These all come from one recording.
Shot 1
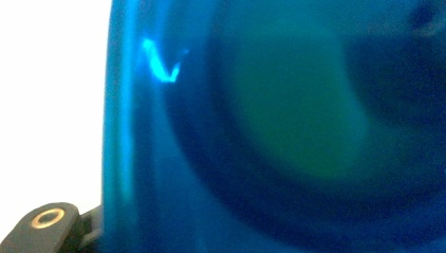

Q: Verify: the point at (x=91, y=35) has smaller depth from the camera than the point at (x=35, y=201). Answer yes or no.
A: no
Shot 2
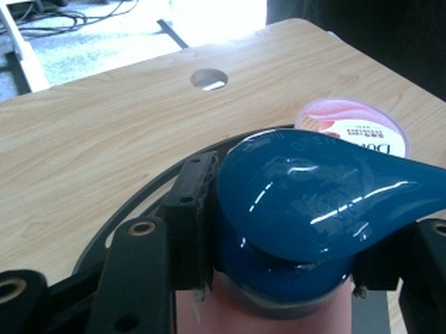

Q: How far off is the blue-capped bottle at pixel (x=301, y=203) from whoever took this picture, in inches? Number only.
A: 2.6
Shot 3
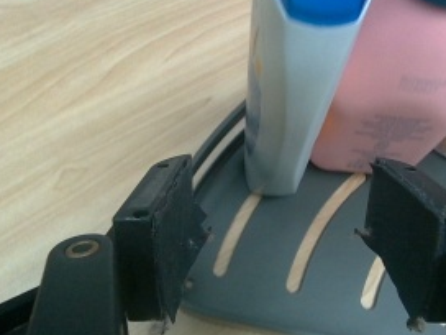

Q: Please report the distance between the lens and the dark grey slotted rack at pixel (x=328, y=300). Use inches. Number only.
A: 7.3
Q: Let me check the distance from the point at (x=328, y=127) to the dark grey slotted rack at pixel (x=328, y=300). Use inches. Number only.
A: 3.6
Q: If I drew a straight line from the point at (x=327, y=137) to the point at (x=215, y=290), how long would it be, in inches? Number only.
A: 3.9
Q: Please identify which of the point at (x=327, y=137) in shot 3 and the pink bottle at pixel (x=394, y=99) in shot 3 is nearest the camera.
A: pink bottle at pixel (x=394, y=99) in shot 3
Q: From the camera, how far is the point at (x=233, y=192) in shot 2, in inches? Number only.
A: 2.9
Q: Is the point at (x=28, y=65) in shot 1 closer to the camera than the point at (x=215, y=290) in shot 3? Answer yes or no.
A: no
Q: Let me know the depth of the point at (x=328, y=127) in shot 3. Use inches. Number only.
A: 7.0
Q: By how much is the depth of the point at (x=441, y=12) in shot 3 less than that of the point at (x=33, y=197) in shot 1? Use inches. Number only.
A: 3.5
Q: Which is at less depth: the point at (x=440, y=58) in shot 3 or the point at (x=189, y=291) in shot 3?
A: point at (x=440, y=58) in shot 3
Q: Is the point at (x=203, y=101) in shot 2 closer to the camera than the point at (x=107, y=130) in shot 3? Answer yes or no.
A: no
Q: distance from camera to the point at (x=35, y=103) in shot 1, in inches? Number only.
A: 9.2
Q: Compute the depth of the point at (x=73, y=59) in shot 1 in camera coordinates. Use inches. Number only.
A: 9.6
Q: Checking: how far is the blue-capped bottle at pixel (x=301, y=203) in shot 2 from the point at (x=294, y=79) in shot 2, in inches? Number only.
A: 15.2
